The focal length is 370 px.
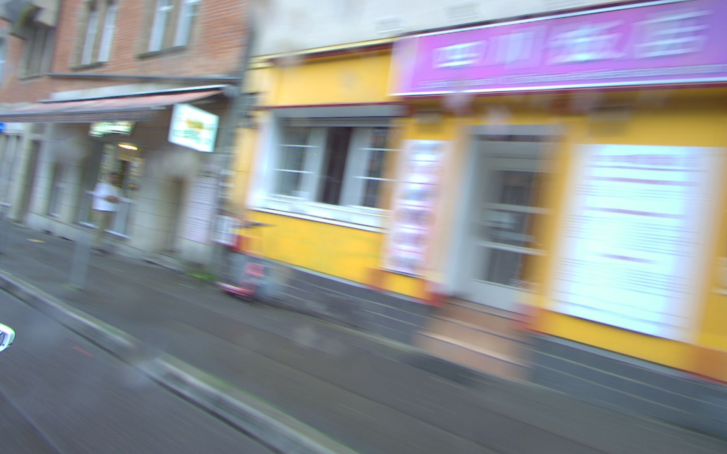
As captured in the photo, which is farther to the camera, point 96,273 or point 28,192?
point 28,192

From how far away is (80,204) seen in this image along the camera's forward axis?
10.5 metres

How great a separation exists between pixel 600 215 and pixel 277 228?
4.45 metres

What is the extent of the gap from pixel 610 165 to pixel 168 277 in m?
7.44

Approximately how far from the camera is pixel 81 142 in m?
10.4

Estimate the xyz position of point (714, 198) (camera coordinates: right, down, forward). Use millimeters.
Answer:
(3116, -336, 3330)

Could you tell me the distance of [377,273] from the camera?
4.97 meters

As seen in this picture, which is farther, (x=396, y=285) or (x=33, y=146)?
(x=33, y=146)

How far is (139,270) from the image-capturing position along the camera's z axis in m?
7.49

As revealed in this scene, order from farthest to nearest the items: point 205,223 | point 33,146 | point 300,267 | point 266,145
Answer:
point 33,146 → point 205,223 → point 266,145 → point 300,267

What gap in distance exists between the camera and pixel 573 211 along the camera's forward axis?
3.91m

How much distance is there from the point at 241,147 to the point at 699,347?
21.9ft

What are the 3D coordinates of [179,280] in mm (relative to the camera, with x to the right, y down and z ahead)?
(-3566, 799, 7178)

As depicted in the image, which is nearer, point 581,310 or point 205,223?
point 581,310

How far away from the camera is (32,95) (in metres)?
12.7

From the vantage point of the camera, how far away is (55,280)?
5916mm

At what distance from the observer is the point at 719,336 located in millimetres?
3189

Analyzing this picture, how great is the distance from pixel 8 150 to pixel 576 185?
19007 millimetres

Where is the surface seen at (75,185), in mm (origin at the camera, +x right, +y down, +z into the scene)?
(-8035, -1365, 10355)

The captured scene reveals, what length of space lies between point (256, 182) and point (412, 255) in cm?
320

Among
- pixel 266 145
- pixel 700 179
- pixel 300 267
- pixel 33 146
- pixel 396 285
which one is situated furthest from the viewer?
pixel 33 146

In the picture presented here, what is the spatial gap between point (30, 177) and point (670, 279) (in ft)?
55.8

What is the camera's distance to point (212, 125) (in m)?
7.16
